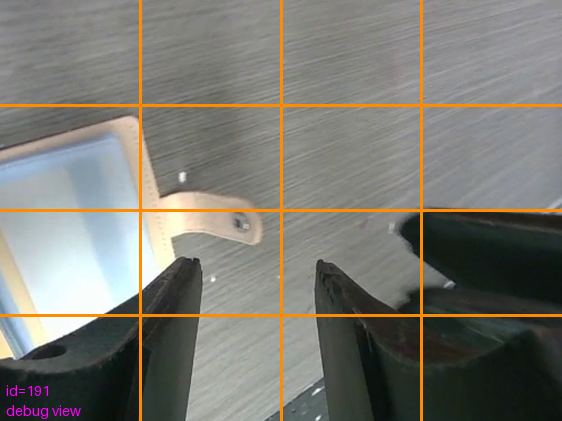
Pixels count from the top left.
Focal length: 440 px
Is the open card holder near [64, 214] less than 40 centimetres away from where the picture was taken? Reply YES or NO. YES
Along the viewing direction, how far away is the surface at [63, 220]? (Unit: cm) 17.6 centimetres
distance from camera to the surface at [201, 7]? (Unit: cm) 19.5 centimetres
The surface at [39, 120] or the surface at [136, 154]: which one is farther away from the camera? The surface at [136, 154]
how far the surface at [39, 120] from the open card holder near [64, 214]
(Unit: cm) 3.8 centimetres
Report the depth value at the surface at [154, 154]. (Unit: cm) 19.9 centimetres
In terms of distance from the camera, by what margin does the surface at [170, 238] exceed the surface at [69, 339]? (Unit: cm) 13.6 centimetres
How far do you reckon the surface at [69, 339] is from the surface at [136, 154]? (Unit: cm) 12.5 centimetres
